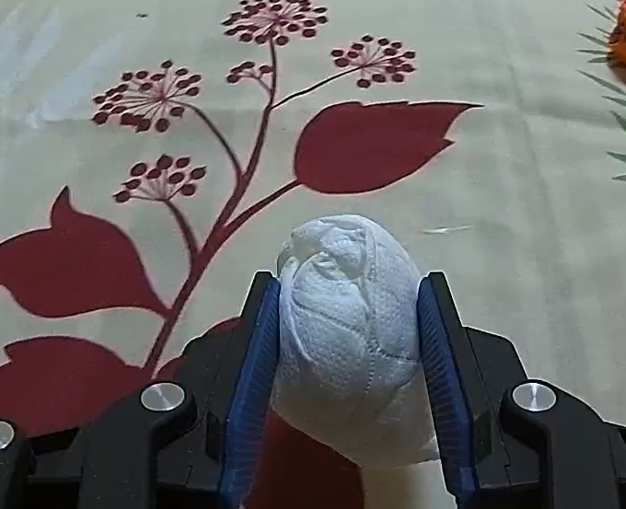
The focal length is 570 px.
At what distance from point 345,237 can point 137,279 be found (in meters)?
0.099

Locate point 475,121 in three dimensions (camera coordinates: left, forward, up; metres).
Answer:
(-0.070, 0.231, 0.056)

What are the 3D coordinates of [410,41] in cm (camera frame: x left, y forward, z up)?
(-4.9, 26.8, 10.6)

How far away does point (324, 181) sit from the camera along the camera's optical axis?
0.215m

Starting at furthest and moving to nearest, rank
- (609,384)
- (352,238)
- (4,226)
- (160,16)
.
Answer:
(160,16), (4,226), (609,384), (352,238)

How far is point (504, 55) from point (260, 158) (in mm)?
136

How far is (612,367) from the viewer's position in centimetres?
16.3

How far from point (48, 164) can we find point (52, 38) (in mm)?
109

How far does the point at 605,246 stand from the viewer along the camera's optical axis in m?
0.190

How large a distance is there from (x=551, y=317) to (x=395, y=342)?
0.091m

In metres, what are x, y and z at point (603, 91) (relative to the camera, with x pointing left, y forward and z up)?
(-0.141, 0.241, 0.075)

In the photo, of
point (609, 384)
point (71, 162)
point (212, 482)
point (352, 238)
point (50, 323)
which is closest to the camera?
point (212, 482)

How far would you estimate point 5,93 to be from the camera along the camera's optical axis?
0.837 feet

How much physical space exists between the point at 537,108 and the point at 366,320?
173 mm

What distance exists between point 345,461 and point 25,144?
0.625 ft

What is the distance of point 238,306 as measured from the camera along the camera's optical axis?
18.4 cm

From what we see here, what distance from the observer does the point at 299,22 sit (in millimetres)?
283

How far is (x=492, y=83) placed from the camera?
0.246 meters

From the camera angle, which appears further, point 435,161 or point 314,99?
point 314,99

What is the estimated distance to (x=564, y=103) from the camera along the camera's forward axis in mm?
237

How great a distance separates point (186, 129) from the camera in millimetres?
234

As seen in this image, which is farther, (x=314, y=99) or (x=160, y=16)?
(x=160, y=16)

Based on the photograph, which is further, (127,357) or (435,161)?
(435,161)
